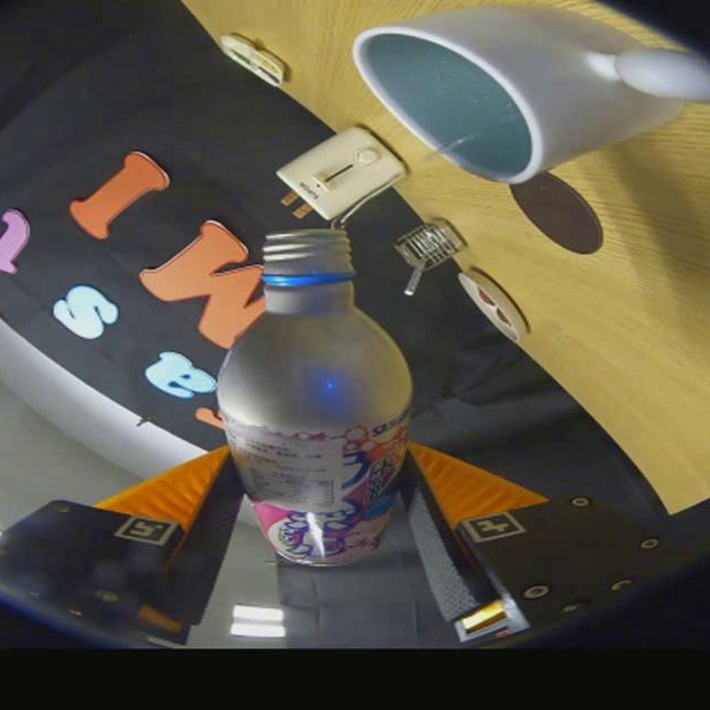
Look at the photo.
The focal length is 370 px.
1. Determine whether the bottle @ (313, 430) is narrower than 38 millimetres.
no
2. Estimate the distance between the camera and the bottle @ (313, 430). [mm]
94 millimetres
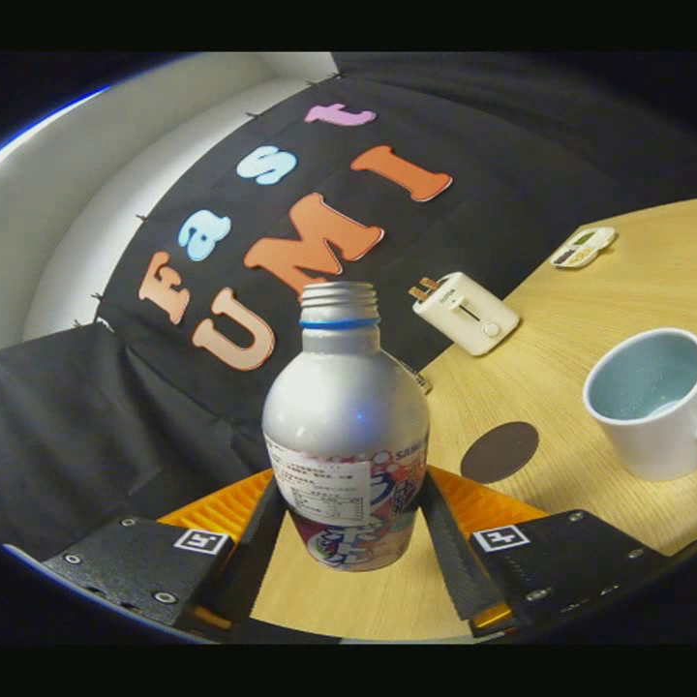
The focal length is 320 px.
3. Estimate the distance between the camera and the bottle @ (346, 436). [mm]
94 millimetres
